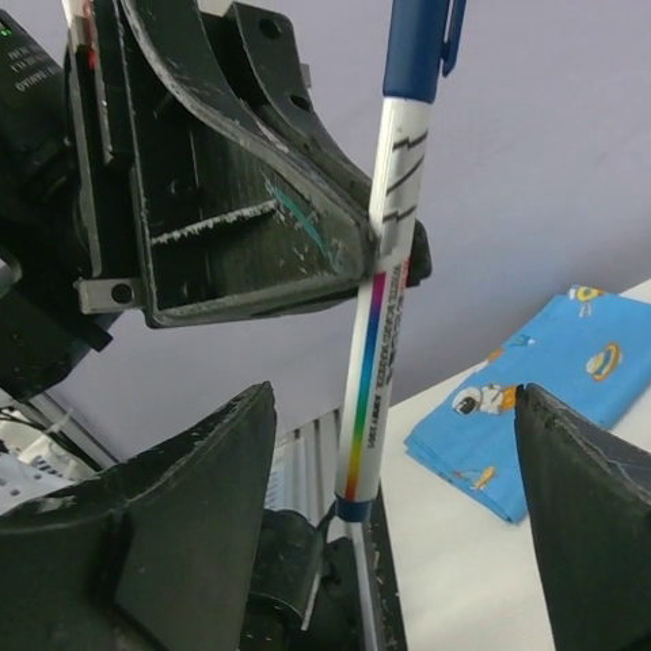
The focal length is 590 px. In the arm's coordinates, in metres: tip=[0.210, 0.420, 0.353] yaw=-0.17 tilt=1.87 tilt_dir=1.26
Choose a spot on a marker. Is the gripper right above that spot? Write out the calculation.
Marker: pixel (425, 34)
Where the gripper would land: (393, 393)
Error right in the image ≈ 0.040 m
Error up in the image ≈ 0.005 m
Image right, in the arm's axes = (cos(yaw), sin(yaw)) = (cos(-0.17), sin(-0.17)) = (0.986, -0.169)
Image up, in the arm's axes = (-sin(yaw), cos(yaw)) = (0.169, 0.986)
Move = error right · image right + error up · image up = 0.040 · (0.986, -0.169) + 0.005 · (0.169, 0.986) = (0.040, -0.002) m
New position = tip + move = (0.210, 0.420) + (0.040, -0.002) = (0.250, 0.418) m
Distance to move = √(0.040² + (-0.002)²) = 0.040 m
Lined up (within 0.02 m)? 0.040 ≥ 0.02, so no
